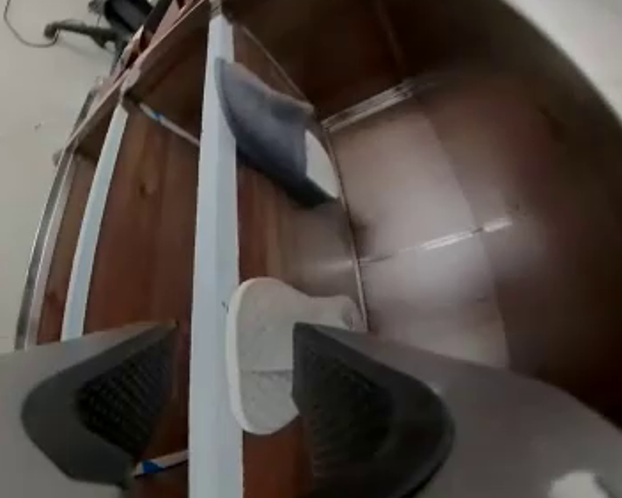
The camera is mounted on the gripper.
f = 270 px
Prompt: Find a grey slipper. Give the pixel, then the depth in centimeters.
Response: (272, 135), 26 cm

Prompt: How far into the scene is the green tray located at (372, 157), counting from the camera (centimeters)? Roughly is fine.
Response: I can't answer that: there isn't a green tray in the photo.

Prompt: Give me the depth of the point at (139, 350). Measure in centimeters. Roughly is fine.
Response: Somewhere near 7 cm.

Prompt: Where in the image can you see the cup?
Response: I don't see any cup in this image.

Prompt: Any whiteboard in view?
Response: No

